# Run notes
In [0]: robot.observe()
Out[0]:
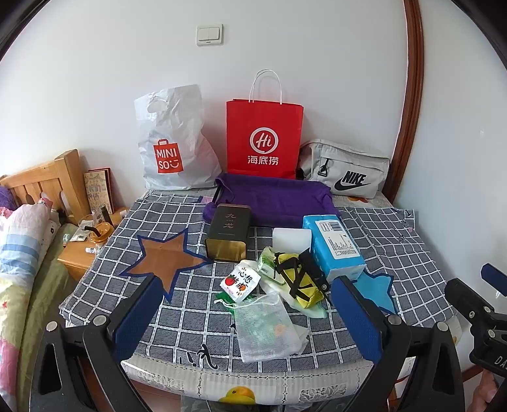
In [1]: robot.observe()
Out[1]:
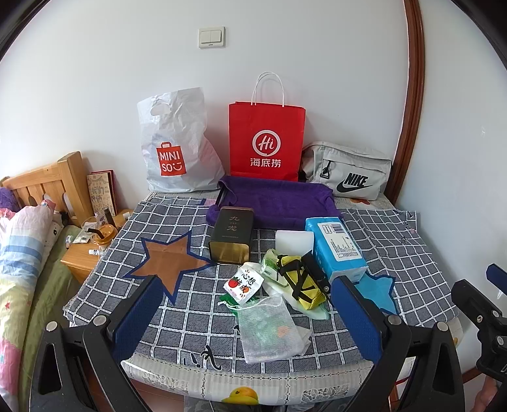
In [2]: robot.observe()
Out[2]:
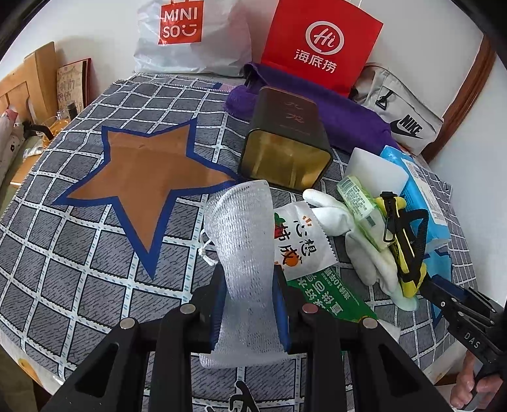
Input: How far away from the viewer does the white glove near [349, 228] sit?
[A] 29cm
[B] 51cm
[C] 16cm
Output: [C]
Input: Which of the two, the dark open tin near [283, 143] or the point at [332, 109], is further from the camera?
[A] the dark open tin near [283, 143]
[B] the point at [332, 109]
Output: [B]
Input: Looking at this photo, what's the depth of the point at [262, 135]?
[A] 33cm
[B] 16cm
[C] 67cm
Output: [B]
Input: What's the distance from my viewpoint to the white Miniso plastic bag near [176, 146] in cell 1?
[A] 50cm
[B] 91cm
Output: [A]
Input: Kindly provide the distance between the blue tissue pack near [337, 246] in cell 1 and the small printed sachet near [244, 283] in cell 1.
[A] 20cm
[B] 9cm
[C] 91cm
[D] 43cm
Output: [A]
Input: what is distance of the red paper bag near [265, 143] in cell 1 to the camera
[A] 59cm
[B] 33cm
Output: [A]
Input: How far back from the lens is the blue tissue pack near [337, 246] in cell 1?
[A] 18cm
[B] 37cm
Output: [B]
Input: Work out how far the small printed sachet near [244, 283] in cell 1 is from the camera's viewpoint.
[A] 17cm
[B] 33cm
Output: [B]
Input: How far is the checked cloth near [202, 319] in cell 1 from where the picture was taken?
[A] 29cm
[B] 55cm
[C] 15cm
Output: [A]
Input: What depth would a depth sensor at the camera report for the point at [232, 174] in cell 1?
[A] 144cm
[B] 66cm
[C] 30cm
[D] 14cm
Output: [B]
